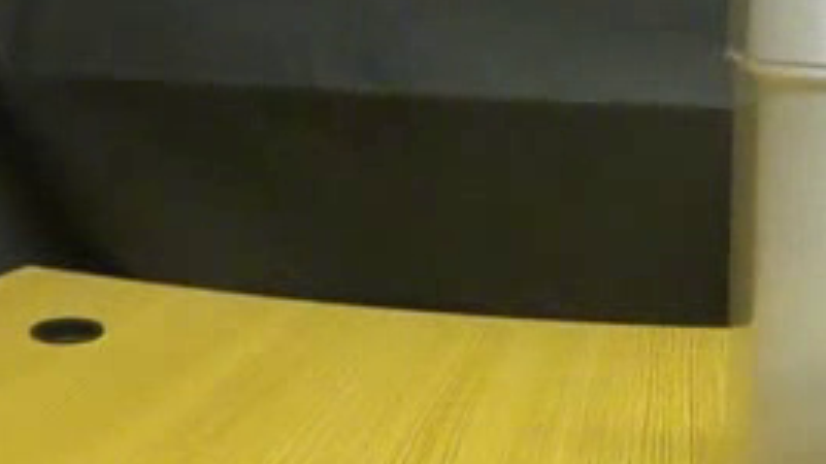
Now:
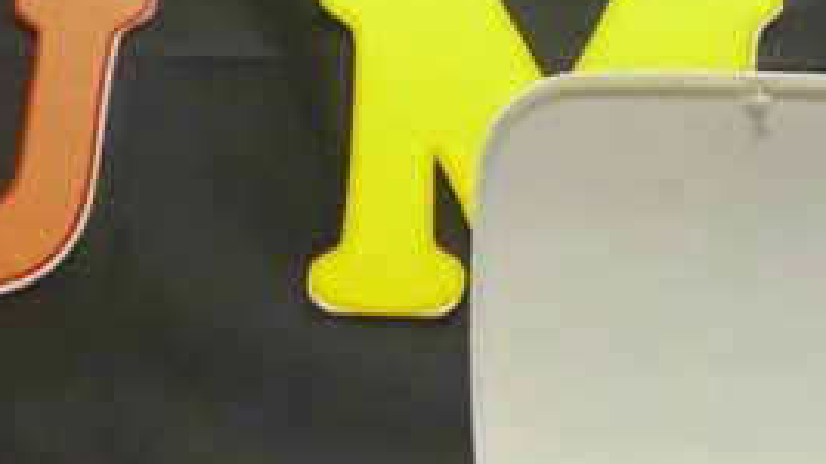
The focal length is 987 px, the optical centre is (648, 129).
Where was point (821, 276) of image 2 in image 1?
out of view
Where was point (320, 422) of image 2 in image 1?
[559, 11]
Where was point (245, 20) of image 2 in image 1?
out of view
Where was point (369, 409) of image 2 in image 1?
out of view
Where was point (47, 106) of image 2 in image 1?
out of view
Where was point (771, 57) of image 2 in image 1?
out of view
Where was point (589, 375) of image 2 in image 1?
out of view
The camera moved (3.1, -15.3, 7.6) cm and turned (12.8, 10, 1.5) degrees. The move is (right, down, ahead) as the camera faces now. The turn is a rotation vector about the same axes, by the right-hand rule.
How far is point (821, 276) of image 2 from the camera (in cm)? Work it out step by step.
Same point in image 1: out of view, so can't triangulate
Estimated depth: about 32.1 cm
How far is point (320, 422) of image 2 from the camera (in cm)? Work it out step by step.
Same point in image 1: (559, 11)
Lens distortion: too large to triangulate
Estimated depth: about 59.1 cm
